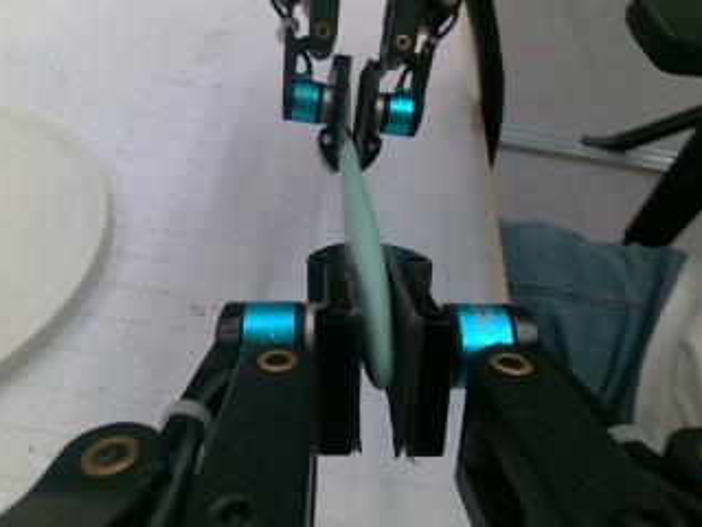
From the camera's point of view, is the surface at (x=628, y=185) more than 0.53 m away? yes
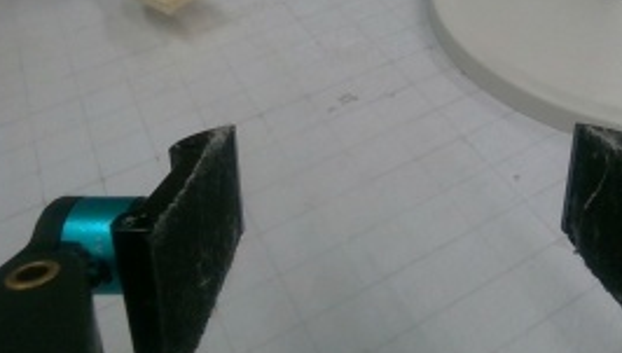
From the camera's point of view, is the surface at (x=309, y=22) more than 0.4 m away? no
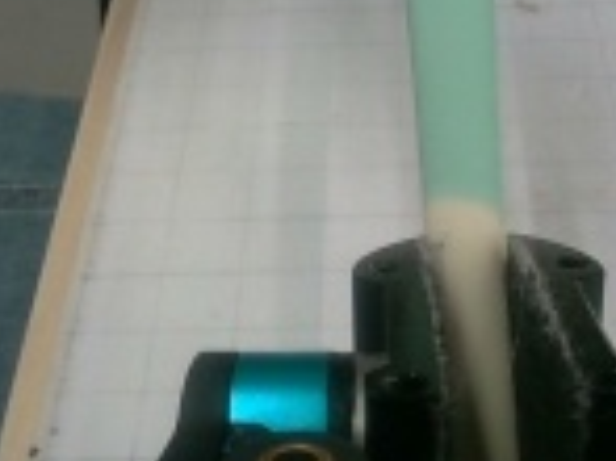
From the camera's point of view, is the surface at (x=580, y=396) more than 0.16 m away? no
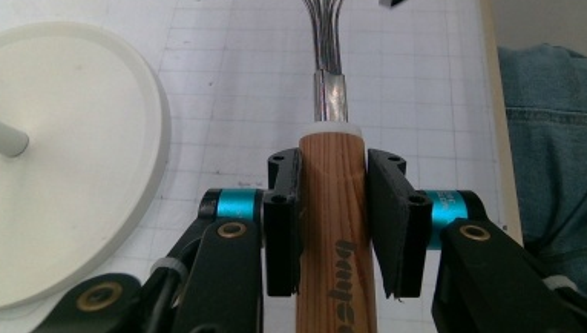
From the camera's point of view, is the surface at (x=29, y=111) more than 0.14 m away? yes
